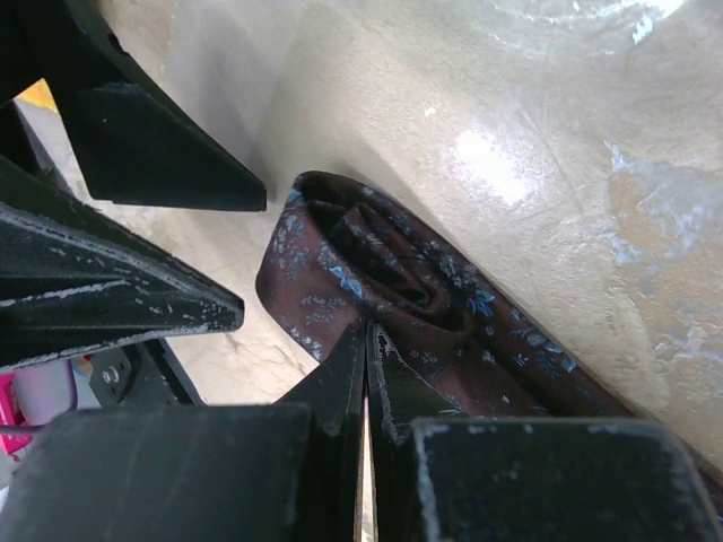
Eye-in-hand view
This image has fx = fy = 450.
The distance from the camera to the point at (191, 384) is 30.6 cm.
In the real scene, the point at (601, 247) and the small roll at (384, 265) are separated by 6.6 cm, point to point.
The point at (395, 355) and the point at (477, 211) are 6.1 cm apart.
Looking at the point at (477, 211) and the point at (564, 130), what sits nearer the lens is the point at (564, 130).
Of the small roll at (384, 265) and the point at (672, 137), the one in front from the camera's view is the point at (672, 137).
From the lens, the point at (395, 355) is about 11.4 cm away.
Seen from the camera, the point at (542, 477) lies at a depth of 3.1 cm.
Measured from the camera, the point at (601, 247) is 12.7 cm away.
